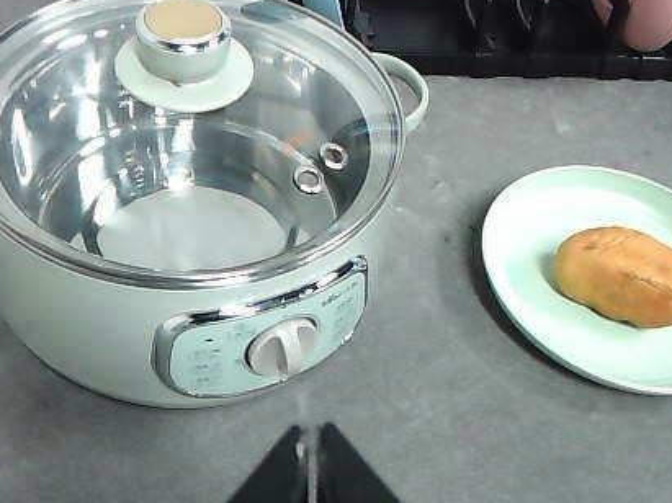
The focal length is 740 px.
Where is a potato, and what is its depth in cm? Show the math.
Pixel: (618, 271)
Endpoints: (608, 316), (648, 235)
Size in the image = sqrt((648 - 608)**2 + (316 - 235)**2) = 90 px
Physical size ~ 6.1 cm
Distance = focal length * physical size / size in the image = 740 * 6.1 / 90 = 50.2 cm
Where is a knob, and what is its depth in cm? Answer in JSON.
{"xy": [277, 353], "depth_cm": 38.0}
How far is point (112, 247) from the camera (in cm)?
47.4
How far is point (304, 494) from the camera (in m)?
0.101
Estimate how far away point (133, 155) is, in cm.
50.7
